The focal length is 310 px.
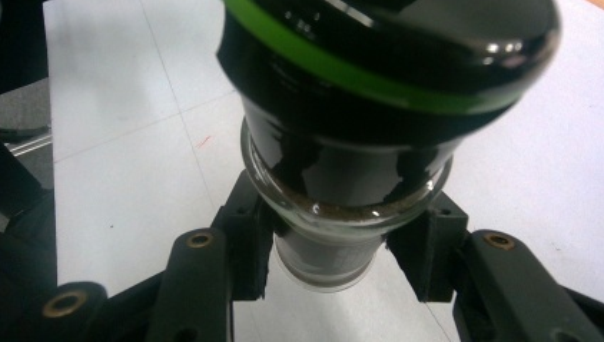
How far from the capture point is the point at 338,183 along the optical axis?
6.0cm

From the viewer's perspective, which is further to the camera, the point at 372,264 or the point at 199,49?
the point at 199,49

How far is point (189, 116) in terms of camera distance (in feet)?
0.855

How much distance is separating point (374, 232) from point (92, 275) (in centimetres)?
20.6

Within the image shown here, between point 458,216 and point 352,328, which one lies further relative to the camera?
point 352,328

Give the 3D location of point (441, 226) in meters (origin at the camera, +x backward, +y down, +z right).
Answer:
(-0.076, 0.014, 0.034)

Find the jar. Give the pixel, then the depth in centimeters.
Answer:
[357,142], 4.9 centimeters

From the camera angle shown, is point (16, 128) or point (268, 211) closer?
point (268, 211)

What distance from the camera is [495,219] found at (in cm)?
19.6

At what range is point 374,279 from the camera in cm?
18.3

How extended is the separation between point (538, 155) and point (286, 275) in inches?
7.55

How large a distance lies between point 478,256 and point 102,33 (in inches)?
15.63

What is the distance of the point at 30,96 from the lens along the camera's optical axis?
112.0 centimetres

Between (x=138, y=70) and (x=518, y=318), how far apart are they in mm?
332

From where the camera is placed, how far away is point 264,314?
179 millimetres

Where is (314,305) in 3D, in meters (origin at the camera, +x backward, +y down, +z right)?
(-0.179, 0.078, 0.007)

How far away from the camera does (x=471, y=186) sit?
8.19 inches

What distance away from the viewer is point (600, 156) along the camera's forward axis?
212mm
